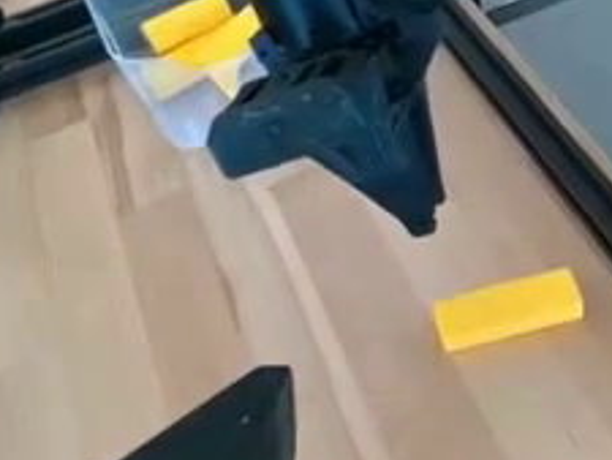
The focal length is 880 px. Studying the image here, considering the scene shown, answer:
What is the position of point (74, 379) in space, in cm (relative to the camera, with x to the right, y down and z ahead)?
(-12.2, 8.1, 49.0)

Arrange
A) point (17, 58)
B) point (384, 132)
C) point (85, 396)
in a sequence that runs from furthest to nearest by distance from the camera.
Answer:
point (17, 58) → point (85, 396) → point (384, 132)

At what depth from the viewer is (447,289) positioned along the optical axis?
469 millimetres

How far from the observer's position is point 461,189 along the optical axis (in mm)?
512

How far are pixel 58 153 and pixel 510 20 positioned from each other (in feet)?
4.85

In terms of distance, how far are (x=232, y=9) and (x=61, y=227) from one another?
0.644 ft

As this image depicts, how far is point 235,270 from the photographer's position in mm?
514

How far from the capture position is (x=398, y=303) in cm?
47.0

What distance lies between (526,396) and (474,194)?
13.6 cm

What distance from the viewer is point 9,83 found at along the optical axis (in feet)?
2.22

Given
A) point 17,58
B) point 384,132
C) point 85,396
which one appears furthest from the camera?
point 17,58

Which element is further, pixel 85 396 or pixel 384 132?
pixel 85 396

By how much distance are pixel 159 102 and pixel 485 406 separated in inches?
11.18

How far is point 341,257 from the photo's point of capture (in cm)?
50.1

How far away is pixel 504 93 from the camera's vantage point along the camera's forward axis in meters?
0.54

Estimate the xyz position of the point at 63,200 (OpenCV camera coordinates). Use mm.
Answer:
(-152, -19, 590)

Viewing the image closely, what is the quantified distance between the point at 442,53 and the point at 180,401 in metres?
0.29

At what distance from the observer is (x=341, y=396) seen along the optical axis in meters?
0.44

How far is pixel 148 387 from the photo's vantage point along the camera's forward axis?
0.47m

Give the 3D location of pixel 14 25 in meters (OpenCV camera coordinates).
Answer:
(-0.218, -0.154, 0.707)

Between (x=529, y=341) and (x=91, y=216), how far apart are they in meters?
0.29

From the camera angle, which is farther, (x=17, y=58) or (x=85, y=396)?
(x=17, y=58)
